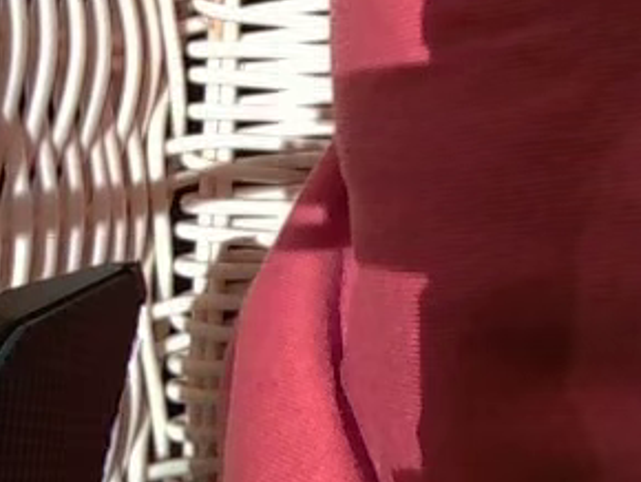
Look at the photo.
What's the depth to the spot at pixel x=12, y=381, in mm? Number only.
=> 80
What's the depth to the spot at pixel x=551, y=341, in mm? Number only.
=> 104
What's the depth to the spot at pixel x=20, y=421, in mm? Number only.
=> 81
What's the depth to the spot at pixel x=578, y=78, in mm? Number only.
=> 108
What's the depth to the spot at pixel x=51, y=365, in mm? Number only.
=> 87
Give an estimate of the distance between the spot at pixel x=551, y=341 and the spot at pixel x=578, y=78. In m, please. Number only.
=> 0.034
